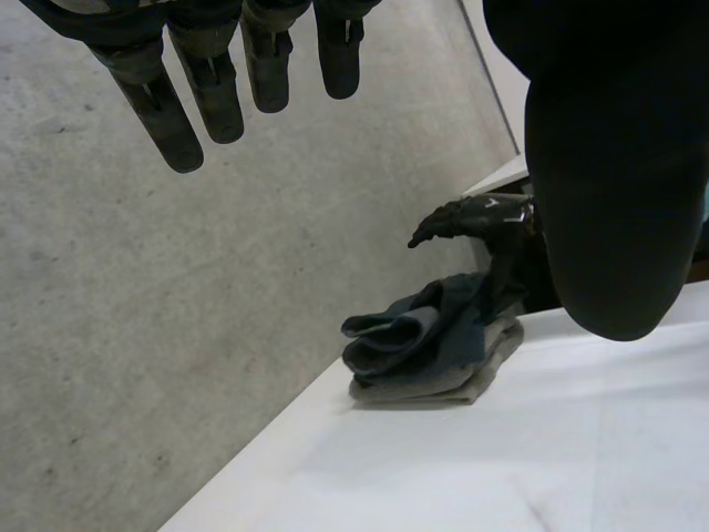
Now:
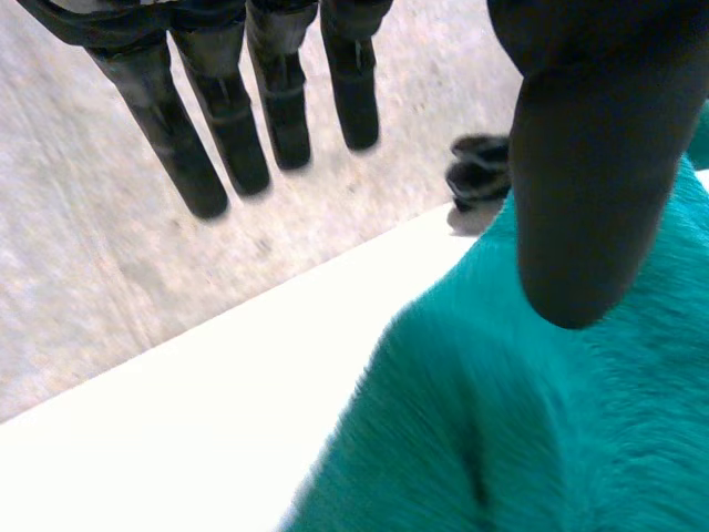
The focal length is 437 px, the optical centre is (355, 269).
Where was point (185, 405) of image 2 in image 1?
out of view
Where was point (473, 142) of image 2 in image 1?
[361, 323]
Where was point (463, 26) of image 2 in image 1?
[323, 191]
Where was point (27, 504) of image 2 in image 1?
out of view
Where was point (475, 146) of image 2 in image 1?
[365, 328]
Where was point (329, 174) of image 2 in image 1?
[222, 361]
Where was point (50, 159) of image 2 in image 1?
out of view
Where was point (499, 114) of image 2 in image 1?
[369, 259]
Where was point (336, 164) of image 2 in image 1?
[228, 349]
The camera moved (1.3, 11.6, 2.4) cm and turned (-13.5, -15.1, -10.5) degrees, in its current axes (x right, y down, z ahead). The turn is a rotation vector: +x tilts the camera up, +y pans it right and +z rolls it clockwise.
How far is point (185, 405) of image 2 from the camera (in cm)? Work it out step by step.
Same point in image 1: out of view, so can't triangulate
Depth: about 39.5 cm
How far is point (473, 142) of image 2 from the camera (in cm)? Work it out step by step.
Same point in image 1: (361, 323)
Lens distortion: small
Without the rotation = (361, 323) rotated by (13.5, 15.1, 10.5) degrees = (478, 231)
Disparity in y = 231 - 142 = 89 px
Pixels from centre = 231 - 269 = -38 px
Depth = (focal length * move down - pixels from centre * move ahead) / disparity = (437 * 11.6 - (-38) * 2.4) / 89 = (5069.2 - (-91.2)) / 89 = 5160.4 / 89 = 58.0 cm
